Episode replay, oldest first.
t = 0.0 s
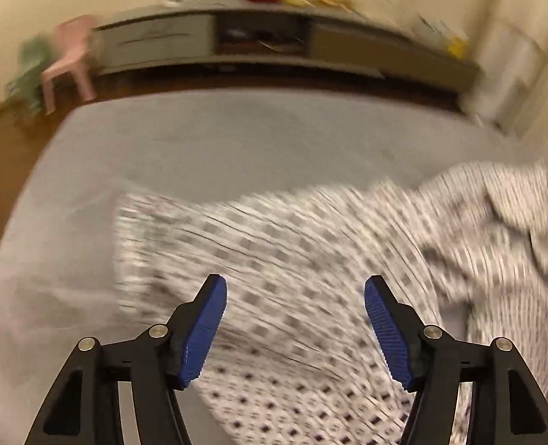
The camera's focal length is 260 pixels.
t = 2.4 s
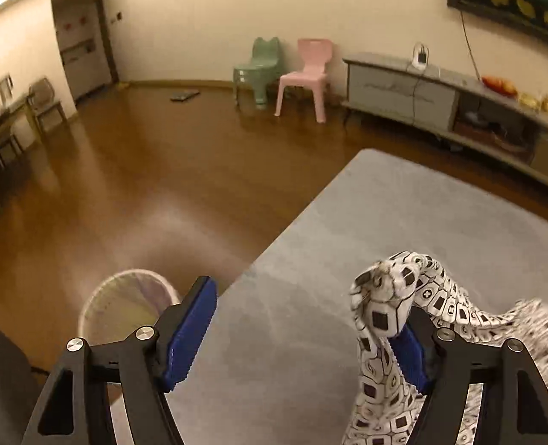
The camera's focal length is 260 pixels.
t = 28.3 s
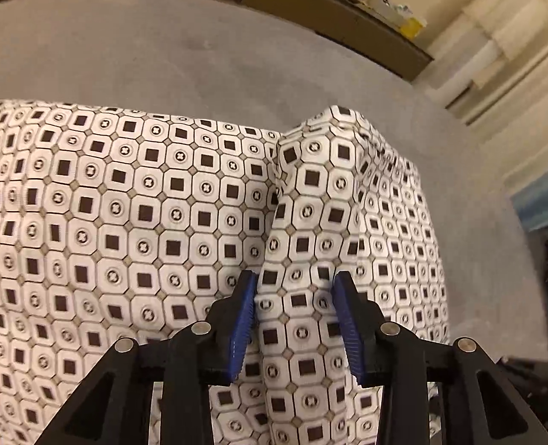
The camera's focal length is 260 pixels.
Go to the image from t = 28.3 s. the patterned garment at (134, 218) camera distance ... 0.116 meters.
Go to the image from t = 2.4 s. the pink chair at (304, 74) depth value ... 1.690 meters.
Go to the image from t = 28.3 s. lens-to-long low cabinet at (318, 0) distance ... 0.927 meters.
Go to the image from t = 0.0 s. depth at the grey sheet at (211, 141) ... 0.330 meters.
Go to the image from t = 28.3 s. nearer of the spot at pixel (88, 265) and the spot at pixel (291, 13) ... The spot at pixel (88, 265).
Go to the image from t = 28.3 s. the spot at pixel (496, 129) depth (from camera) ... 1.146 meters.
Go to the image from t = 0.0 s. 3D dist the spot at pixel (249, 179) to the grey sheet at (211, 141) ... 0.084 meters.
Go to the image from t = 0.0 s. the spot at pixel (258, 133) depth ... 0.344 meters.
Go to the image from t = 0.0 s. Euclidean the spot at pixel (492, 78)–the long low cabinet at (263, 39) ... 1.516 meters.
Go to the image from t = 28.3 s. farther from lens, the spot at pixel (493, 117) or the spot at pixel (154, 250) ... The spot at pixel (493, 117).
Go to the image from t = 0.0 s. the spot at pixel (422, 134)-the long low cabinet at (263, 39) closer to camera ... The spot at pixel (422, 134).
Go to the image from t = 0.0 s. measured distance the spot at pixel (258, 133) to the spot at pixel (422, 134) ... 0.280 meters.
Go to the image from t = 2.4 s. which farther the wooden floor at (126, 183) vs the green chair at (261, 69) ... The green chair.
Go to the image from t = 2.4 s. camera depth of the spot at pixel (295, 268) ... 0.357 meters.
